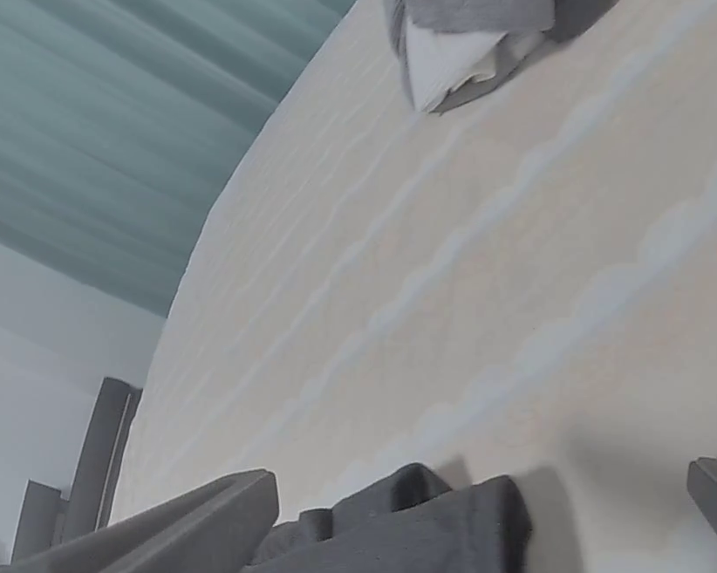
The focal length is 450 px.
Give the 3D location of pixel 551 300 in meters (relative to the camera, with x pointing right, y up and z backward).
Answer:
(0.066, -0.006, -0.146)

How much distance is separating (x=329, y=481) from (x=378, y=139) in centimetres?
26.4

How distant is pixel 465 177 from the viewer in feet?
0.741

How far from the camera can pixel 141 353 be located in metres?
2.552

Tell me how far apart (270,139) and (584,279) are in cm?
103.4

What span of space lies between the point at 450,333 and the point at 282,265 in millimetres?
301

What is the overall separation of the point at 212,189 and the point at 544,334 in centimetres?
202.5

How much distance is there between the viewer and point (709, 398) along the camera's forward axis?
88mm

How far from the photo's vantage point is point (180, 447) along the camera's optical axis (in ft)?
1.888

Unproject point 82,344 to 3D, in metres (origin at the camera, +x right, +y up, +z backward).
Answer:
(-1.516, -0.328, -2.375)

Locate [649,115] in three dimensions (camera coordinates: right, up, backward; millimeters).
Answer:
(103, 62, -133)

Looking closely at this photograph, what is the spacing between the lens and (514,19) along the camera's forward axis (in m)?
0.183

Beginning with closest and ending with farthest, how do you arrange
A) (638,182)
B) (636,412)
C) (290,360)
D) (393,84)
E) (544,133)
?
(636,412)
(638,182)
(544,133)
(290,360)
(393,84)

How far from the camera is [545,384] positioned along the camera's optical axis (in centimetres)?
13.7

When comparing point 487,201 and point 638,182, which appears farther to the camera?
point 487,201

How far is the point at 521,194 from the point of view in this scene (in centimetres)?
18.1

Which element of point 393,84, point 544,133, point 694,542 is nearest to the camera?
point 694,542

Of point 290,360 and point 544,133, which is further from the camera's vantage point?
point 290,360

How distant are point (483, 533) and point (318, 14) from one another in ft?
5.216

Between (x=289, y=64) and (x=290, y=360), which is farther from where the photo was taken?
(x=289, y=64)

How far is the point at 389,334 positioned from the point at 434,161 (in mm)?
109

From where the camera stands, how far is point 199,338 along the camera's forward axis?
73.3 centimetres

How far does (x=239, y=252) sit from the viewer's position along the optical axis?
71.2 cm
